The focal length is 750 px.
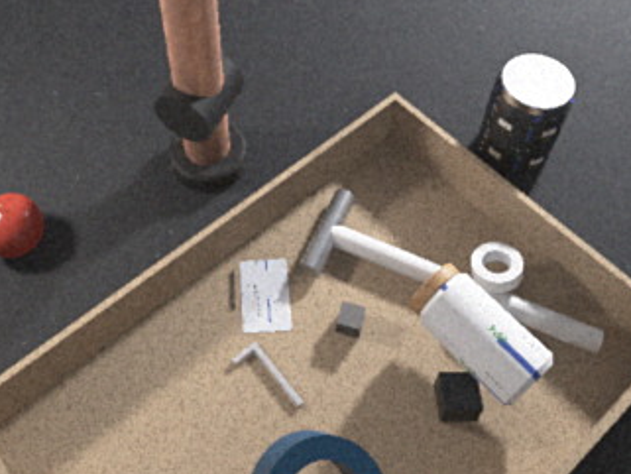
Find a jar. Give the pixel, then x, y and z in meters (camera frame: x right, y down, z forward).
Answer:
(525, 115), at (0.237, -0.142, 0.868)

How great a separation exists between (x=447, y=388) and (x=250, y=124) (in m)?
0.415

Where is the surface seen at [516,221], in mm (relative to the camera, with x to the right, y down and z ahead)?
(227, -23, 897)

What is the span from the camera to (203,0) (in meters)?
0.685

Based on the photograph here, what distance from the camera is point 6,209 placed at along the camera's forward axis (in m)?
0.840

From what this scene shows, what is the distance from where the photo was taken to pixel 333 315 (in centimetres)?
86.7

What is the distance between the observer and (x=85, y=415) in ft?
2.636

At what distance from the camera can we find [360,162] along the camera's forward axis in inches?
38.08

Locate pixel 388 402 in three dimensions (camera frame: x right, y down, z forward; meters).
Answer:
(0.071, 0.163, 0.824)

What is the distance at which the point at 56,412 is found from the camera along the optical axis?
0.804 meters

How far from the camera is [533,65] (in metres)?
0.883

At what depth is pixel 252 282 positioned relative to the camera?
88.1 cm
